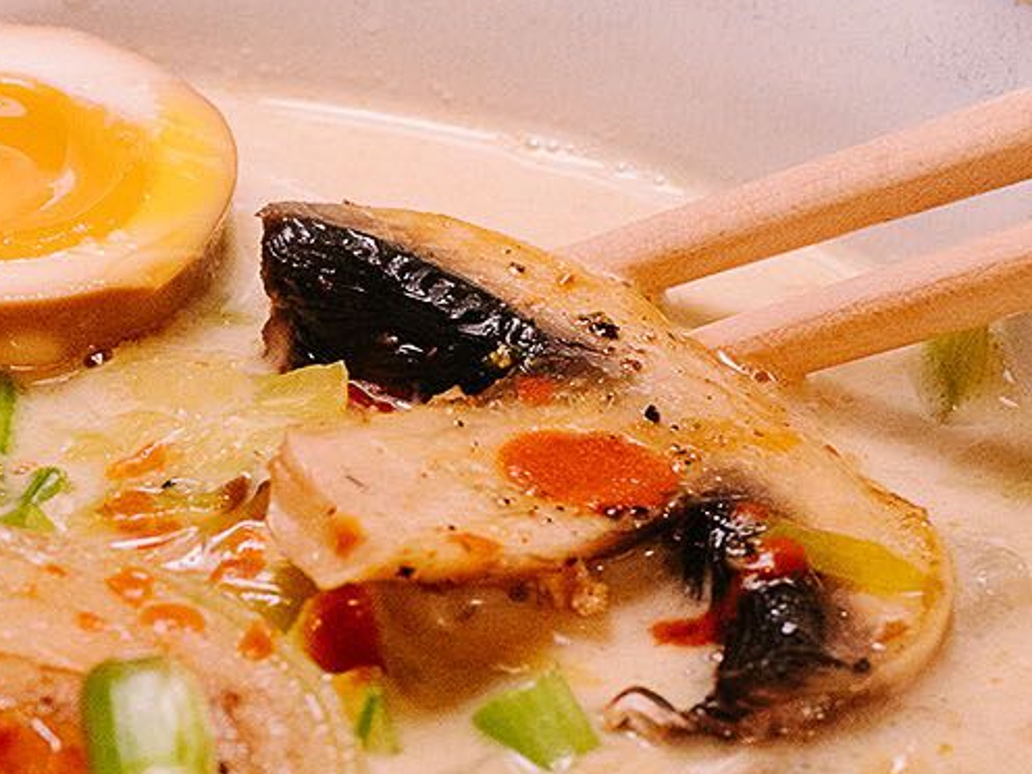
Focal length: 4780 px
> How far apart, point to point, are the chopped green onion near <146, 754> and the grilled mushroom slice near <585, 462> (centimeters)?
7.7 cm.
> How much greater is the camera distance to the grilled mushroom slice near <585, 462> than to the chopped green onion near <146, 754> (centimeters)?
6.1 cm.
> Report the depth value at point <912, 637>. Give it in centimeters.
40.2 cm.
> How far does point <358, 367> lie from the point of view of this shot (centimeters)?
43.8 cm.
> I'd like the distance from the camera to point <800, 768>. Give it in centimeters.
39.6 cm.
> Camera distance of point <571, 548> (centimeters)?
41.2 cm.
